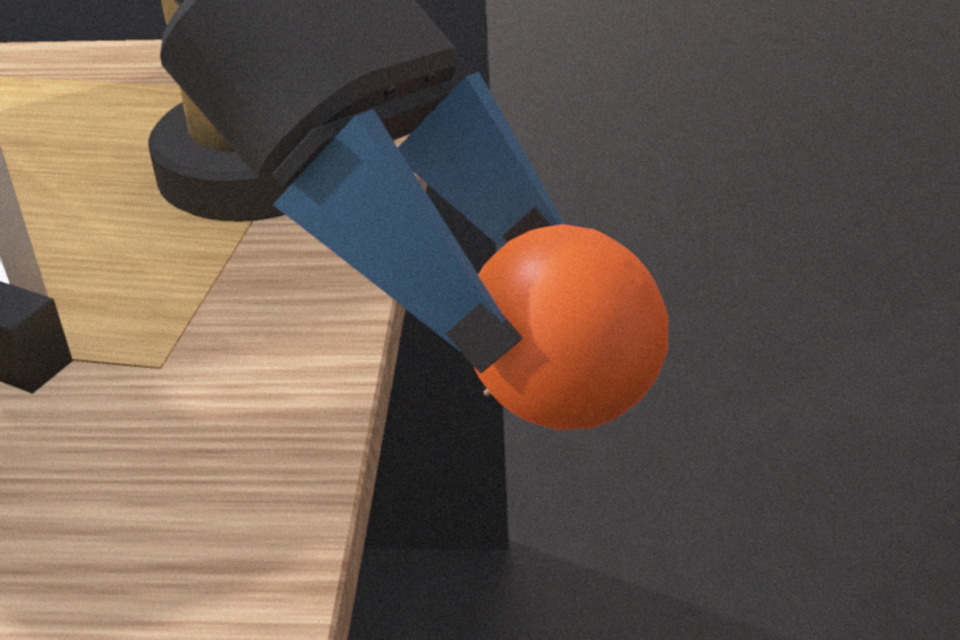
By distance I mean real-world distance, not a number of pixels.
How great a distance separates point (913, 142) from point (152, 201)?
7.175 ft

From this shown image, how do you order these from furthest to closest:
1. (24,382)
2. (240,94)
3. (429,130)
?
(24,382) → (429,130) → (240,94)

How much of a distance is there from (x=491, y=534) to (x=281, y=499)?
1196 mm

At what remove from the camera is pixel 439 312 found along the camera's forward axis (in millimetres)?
422

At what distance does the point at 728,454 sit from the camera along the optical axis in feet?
6.16

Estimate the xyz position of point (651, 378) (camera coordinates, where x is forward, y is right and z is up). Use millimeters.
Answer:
(441, 62, -21)

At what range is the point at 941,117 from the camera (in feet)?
8.84

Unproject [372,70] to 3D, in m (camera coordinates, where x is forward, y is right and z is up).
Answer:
(0.419, -0.037, 0.085)

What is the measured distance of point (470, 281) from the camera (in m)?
0.41

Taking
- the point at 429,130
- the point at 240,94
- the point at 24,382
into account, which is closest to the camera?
the point at 240,94

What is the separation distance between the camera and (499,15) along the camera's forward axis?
3.24 m

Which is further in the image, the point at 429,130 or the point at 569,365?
the point at 429,130

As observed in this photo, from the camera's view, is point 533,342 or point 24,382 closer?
point 533,342

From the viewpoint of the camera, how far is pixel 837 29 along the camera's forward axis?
308.0cm

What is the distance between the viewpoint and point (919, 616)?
63.72 inches

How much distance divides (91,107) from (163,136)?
0.473 ft

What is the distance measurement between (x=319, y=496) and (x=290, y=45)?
0.738 ft

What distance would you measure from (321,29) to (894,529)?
152.7cm

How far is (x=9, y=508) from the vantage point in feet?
1.82

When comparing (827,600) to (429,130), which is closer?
(429,130)

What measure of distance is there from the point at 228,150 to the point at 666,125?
2.09m

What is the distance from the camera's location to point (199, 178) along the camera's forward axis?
721 mm

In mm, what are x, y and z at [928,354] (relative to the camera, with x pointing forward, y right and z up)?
(2048, 748, -58)
